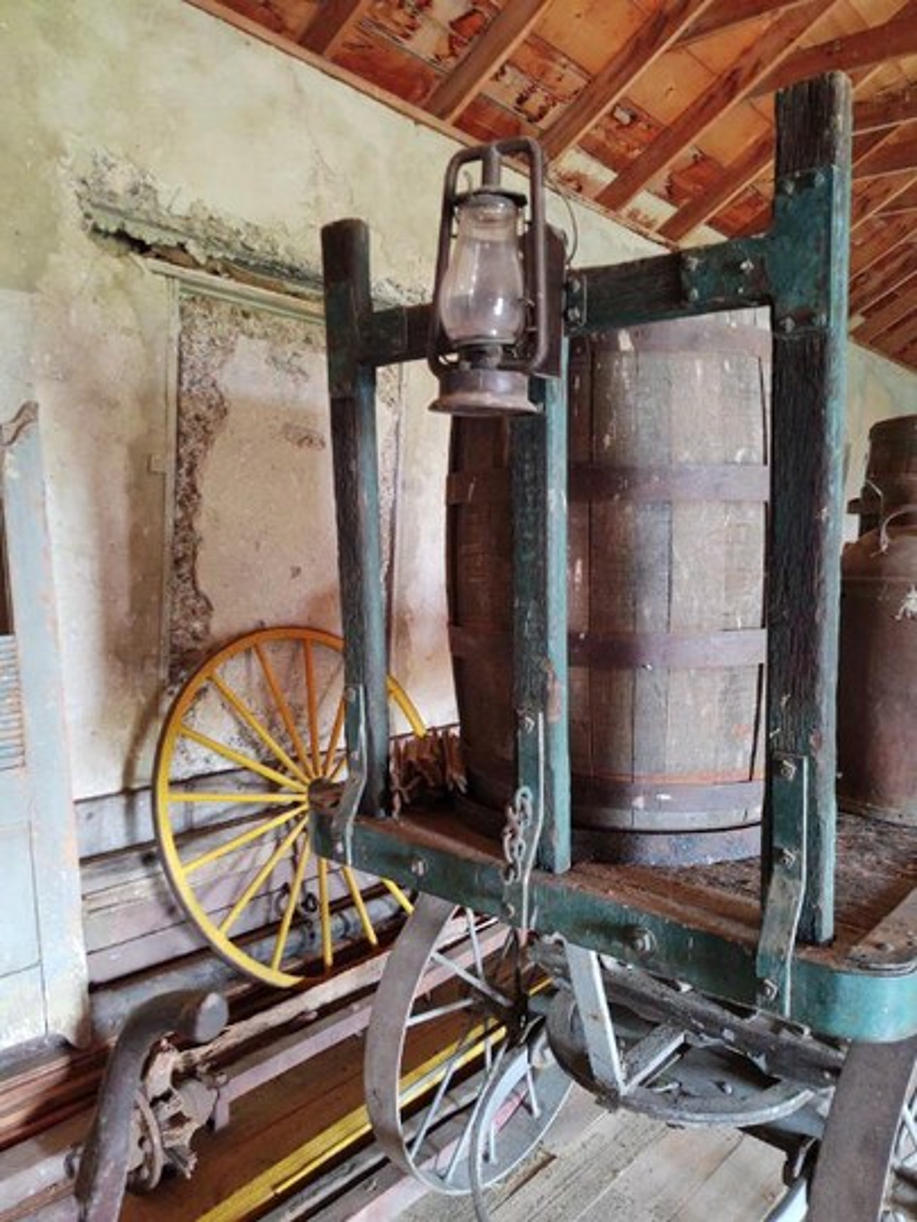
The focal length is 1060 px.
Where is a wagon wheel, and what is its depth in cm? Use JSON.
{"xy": [263, 804], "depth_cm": 290.1}
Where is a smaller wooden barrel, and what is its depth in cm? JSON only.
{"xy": [635, 591], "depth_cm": 165.3}
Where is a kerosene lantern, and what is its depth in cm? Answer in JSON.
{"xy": [490, 286], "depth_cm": 144.1}
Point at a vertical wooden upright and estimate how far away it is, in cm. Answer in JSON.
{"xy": [807, 469], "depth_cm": 135.6}
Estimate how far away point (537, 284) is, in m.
1.434
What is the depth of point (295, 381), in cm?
293.6
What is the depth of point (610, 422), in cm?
165.6
